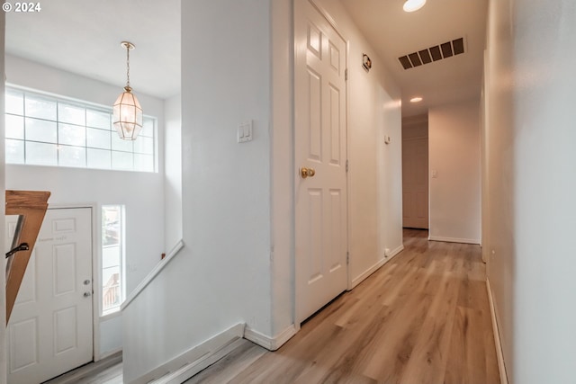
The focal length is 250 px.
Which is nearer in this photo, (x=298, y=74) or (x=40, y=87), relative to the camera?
(x=298, y=74)

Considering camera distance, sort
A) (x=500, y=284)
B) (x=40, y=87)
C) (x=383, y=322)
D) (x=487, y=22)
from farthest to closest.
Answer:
(x=40, y=87) → (x=487, y=22) → (x=383, y=322) → (x=500, y=284)

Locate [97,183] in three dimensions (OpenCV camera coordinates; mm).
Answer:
(-2737, -116, 3525)

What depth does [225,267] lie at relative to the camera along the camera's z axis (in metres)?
1.49

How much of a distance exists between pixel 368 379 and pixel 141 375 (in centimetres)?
193

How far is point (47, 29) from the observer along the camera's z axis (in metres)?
2.39

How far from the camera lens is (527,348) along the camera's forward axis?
66cm

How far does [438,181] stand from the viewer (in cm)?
417

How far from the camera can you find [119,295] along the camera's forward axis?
151 inches

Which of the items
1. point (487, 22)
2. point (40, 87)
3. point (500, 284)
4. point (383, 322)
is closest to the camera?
point (500, 284)

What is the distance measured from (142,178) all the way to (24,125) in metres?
1.46

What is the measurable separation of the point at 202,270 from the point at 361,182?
5.14 ft

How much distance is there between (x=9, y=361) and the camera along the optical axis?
2.86m

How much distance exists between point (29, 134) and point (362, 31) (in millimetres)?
4030

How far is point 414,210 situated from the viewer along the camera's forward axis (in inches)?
227

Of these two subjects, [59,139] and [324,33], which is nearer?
[324,33]

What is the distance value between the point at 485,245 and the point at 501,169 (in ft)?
6.24

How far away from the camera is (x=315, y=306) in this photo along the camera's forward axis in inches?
64.7

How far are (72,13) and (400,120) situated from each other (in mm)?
3832

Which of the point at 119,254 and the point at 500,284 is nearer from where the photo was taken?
the point at 500,284

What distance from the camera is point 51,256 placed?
3.16m

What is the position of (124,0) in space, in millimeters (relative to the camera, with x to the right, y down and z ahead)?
(-1390, -1631, 2086)

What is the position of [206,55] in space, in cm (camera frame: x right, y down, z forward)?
(-54, -91, 163)
